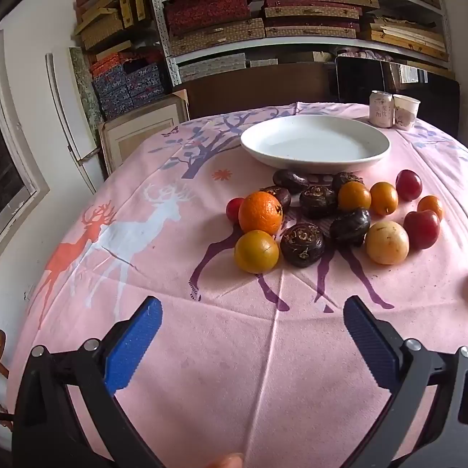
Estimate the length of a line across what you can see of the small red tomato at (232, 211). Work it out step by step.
Actual size ≈ 2.6 cm
Opposite edges: (230, 220), (236, 197)
Size in the image = sqrt((236 - 230)^2 + (220 - 197)^2) = 24 px
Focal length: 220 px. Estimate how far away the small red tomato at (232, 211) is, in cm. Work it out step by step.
Depth = focal length * actual size / size in the image = 220 * 2.6 / 24 = 23.8 cm
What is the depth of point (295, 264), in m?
0.19
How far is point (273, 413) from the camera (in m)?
0.11
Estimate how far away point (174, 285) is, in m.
0.20
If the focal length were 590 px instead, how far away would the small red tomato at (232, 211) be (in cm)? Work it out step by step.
Depth = focal length * actual size / size in the image = 590 * 2.6 / 24 = 63.9 cm
